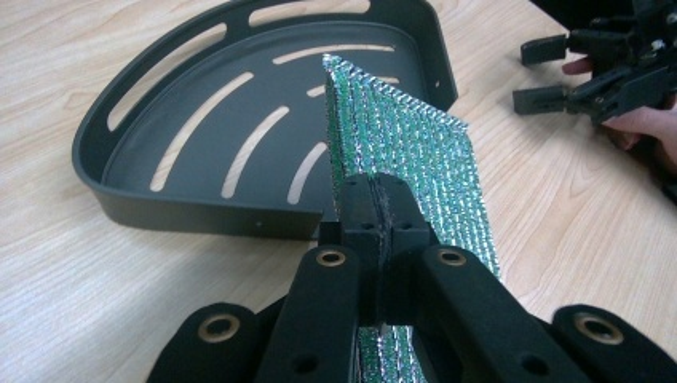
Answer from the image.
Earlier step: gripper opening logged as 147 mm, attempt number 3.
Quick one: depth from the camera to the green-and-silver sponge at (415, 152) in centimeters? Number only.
15.9
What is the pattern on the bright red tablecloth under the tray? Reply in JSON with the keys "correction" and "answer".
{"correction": "The surface is not a bright red tablecloth; it is a light wood-grain surface.", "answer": "wood grain"}
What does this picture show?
A black gripper holds a shiny green and silver sponge near a dark slotted tray on a light wood-grain surface, with part of another gripper and a hand at the upper right.
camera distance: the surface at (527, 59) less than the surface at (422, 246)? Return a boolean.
False
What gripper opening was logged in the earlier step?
147 mm
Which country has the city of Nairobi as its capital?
Nairobi is the capital of Kenya.
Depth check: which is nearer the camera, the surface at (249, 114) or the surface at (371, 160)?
surface at (371, 160)
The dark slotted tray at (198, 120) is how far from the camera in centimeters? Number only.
23.3
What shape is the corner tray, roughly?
A quarter circle or fan shape
